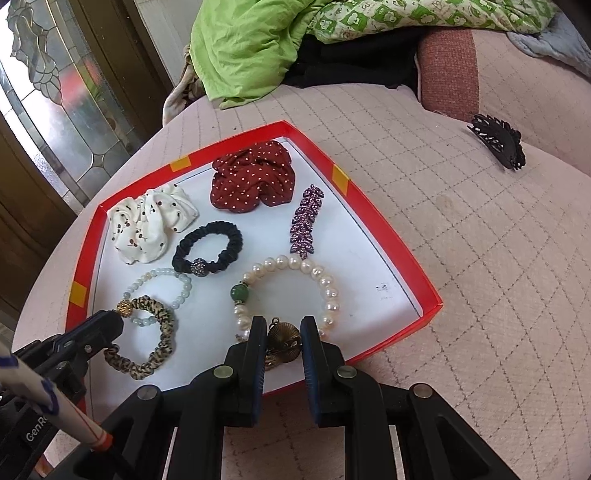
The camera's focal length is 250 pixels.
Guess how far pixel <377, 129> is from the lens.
28.4cm

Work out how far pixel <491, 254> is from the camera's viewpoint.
15.2cm

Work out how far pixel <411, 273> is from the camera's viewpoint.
13.4cm

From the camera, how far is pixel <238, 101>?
39.8cm

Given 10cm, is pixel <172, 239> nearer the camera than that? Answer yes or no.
no

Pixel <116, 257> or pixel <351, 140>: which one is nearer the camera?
pixel <116, 257>

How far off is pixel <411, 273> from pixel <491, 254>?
8.8cm

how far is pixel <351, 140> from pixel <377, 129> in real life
4.5cm

